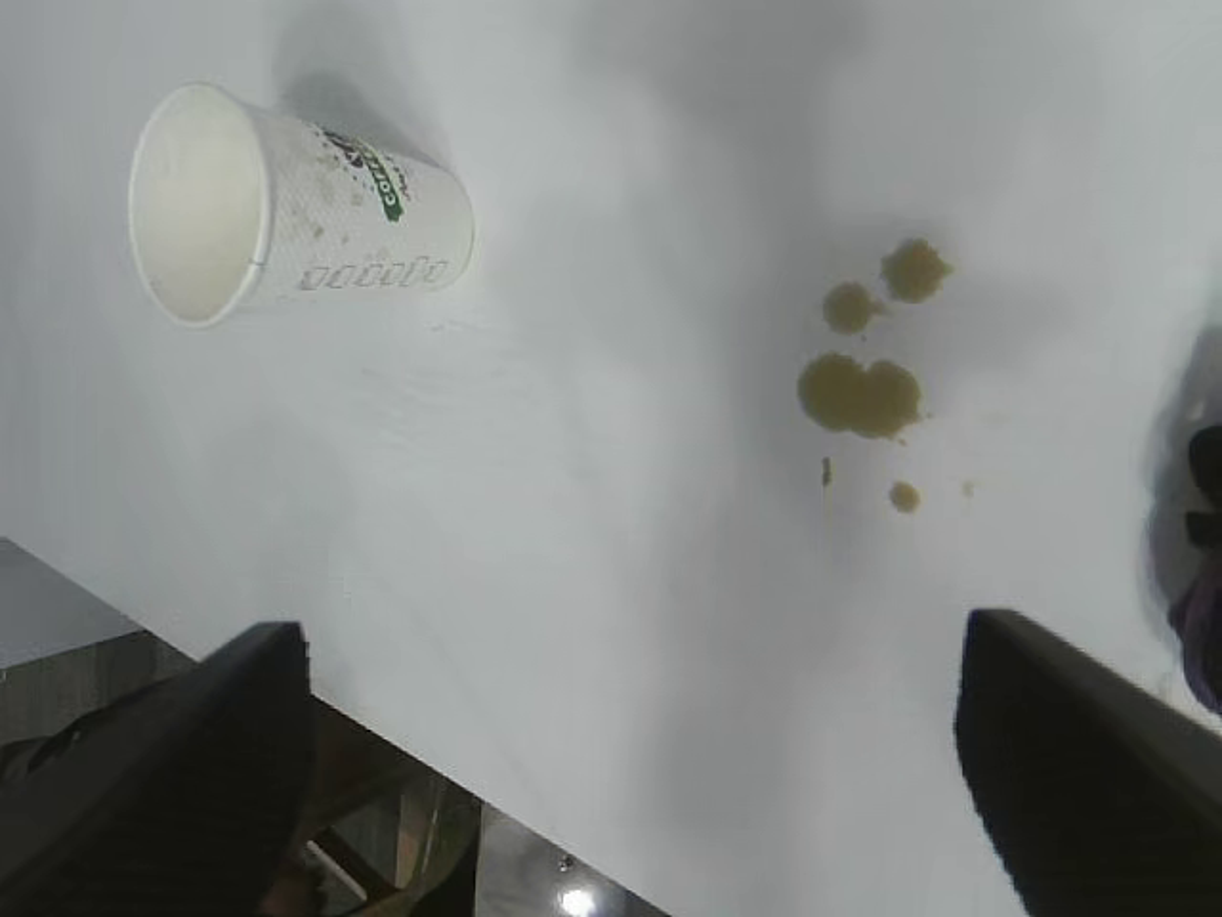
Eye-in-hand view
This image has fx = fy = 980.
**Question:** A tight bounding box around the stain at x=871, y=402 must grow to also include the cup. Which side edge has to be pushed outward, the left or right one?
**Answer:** left

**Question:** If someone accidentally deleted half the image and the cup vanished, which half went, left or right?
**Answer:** left

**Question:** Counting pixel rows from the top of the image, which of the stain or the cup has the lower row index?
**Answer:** the cup

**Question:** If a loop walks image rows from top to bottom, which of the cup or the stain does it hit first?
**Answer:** the cup

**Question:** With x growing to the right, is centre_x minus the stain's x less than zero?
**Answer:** yes

